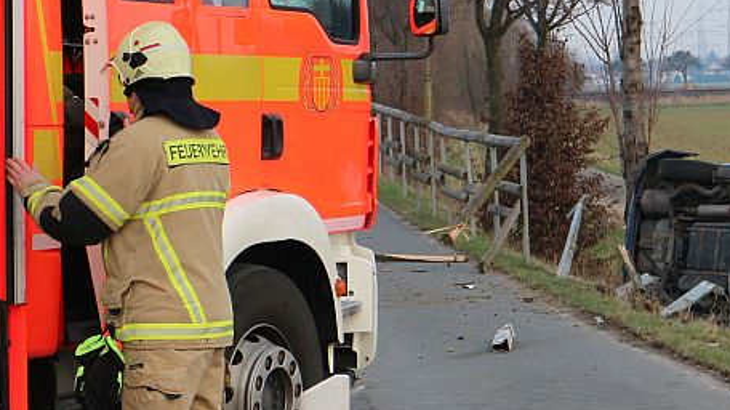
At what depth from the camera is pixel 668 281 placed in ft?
55.1

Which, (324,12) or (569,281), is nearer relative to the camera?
(324,12)

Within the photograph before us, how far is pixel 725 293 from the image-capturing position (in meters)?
16.1

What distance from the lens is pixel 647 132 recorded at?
21.1 metres

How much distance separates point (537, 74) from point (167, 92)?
17.9 meters

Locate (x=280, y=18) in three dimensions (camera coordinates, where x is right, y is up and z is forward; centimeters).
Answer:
(-36, 80, 786)

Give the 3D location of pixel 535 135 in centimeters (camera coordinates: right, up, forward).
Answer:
(218, 89, 2321)

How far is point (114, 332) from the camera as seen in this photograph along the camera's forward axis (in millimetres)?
6310

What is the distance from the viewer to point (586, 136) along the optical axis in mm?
23530

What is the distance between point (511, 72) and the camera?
154 feet

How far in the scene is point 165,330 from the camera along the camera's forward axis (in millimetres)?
6126

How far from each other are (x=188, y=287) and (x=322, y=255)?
67.5 inches

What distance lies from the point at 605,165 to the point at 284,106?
113ft

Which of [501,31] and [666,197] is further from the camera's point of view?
[501,31]

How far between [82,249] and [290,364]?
1.21m

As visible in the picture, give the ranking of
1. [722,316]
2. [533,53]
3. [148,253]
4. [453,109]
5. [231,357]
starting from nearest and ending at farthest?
1. [148,253]
2. [231,357]
3. [722,316]
4. [533,53]
5. [453,109]

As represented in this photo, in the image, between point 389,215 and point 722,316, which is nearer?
point 722,316

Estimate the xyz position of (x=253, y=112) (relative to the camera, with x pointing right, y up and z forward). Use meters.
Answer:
(-0.46, 0.38, 7.66)

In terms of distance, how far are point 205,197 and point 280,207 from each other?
1.29 meters

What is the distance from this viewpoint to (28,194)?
6163 mm

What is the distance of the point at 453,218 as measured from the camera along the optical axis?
78.4 feet

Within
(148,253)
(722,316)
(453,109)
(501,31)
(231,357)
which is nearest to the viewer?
(148,253)

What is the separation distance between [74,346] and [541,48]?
1773 centimetres
